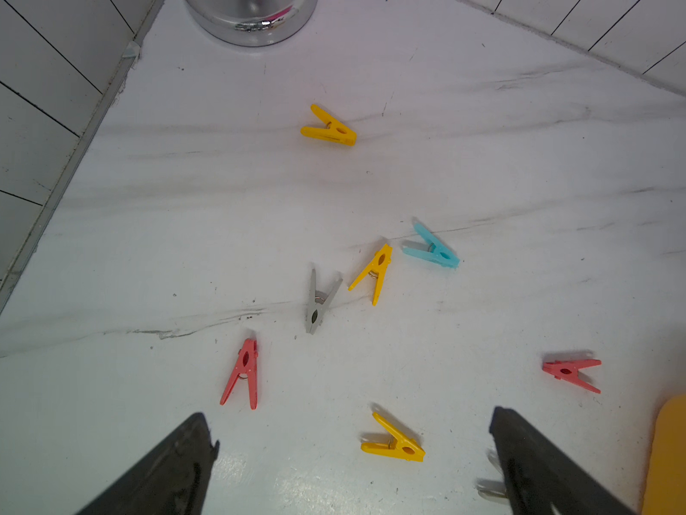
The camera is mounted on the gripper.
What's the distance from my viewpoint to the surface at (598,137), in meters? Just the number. 0.332
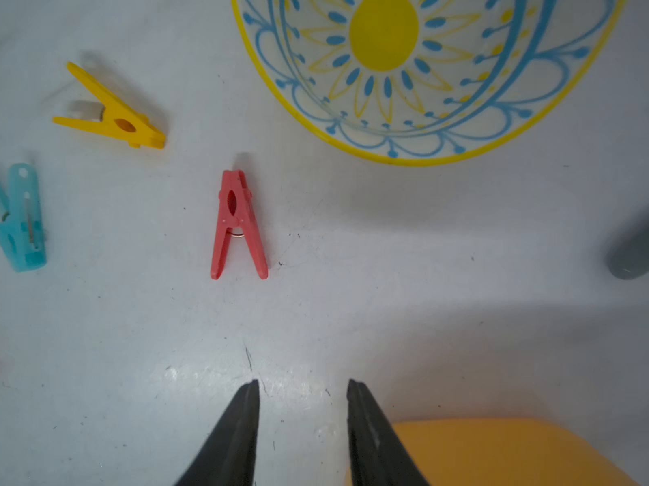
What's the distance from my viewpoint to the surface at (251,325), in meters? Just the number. 0.161
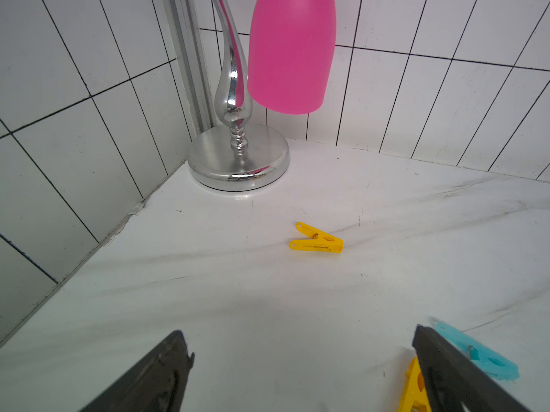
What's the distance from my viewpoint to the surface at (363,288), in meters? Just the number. 0.213
